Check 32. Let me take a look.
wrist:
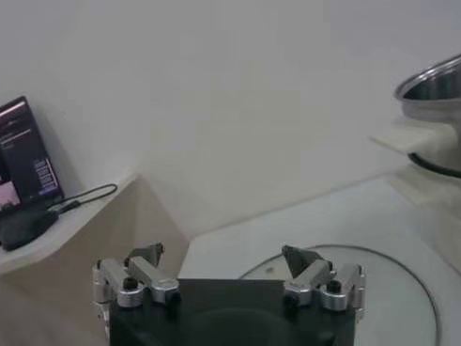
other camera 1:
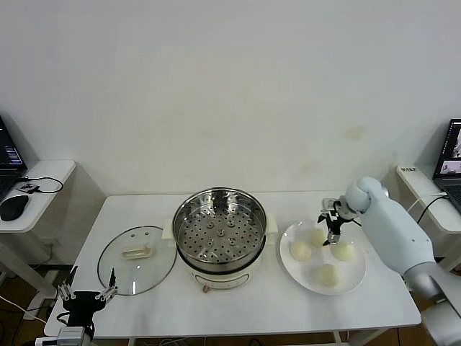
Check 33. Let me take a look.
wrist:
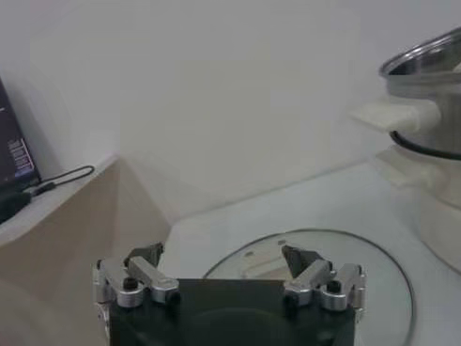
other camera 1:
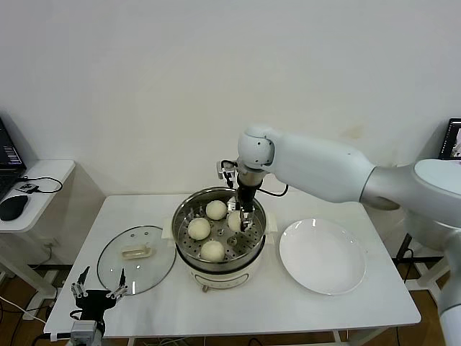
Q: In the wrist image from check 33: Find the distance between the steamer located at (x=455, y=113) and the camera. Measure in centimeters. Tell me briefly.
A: 25.8 cm, roughly.
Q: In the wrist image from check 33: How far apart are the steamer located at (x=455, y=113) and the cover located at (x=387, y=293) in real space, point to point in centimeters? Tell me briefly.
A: Estimated: 19.8 cm.
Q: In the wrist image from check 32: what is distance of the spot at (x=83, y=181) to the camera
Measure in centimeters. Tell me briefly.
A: Its depth is about 73.5 cm.
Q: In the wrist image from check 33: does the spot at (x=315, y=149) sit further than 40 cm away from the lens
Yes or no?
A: yes
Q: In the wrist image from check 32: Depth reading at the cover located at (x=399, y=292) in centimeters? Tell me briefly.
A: I'd say 37.7 cm.
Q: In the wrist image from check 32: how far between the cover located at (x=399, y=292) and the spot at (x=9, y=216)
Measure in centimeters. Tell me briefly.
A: ~82.2 cm
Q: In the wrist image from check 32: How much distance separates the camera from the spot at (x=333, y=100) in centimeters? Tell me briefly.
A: 62.8 cm from the camera.
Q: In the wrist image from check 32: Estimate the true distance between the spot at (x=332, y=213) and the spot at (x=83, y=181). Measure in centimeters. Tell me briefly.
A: Roughly 57.1 cm in a straight line.
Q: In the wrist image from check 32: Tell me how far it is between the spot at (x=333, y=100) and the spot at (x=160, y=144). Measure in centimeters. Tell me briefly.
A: They're about 37.6 cm apart.
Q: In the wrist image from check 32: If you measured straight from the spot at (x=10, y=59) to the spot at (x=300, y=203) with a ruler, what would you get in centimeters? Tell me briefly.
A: I'd say 73.0 cm.
